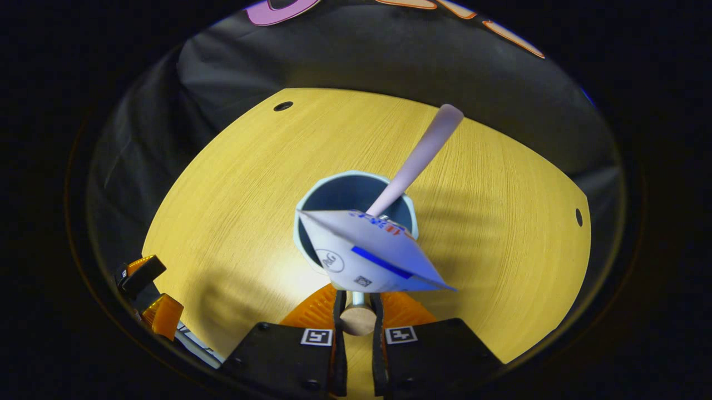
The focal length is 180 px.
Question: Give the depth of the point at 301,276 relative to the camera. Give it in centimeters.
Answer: Depth: 17.6 centimeters.

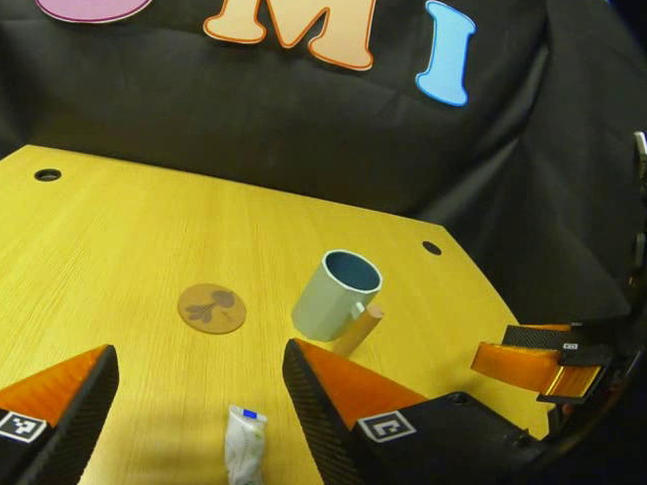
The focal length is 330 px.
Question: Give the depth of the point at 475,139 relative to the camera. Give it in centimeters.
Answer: Depth: 78.1 centimeters.

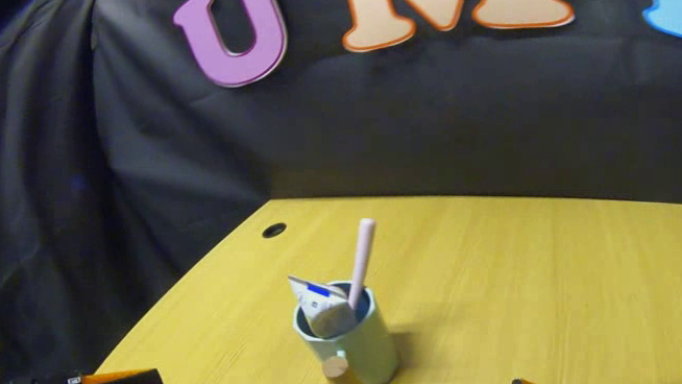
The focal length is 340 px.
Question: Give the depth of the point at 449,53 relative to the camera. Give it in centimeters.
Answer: Depth: 47.3 centimeters.

